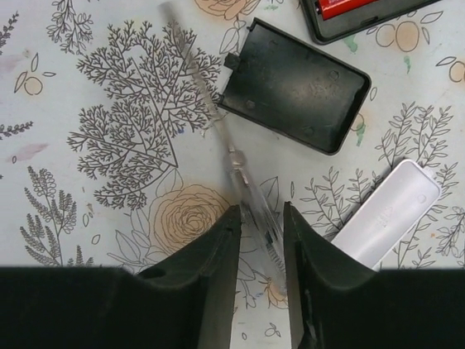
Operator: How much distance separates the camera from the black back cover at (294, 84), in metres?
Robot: 0.140 metres
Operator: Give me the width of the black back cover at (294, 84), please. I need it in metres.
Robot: 0.039 metres
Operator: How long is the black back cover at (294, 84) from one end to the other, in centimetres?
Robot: 6.0 centimetres
